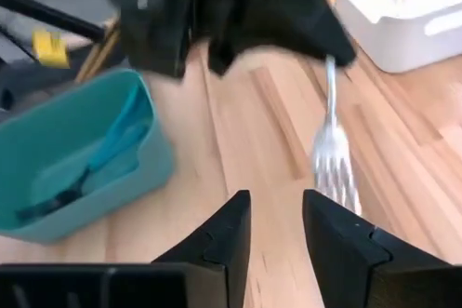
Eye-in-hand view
The distance separating the white tray at (427, 21) from the fingertips is 0.315 m.
The distance from the fingertips to the teal tray at (13, 156) is 0.387 m.
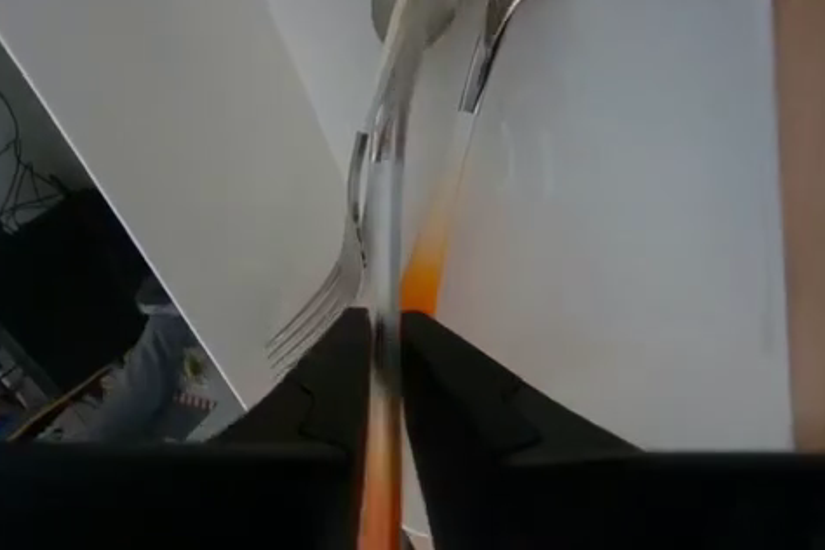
The distance separating the silver fork at (319, 305) from the fingertips is 0.081 m.
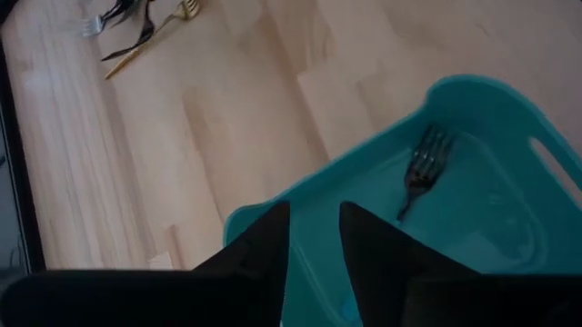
The distance separating the teal plastic tray at (491, 118) from the fingertips is 0.135 m.
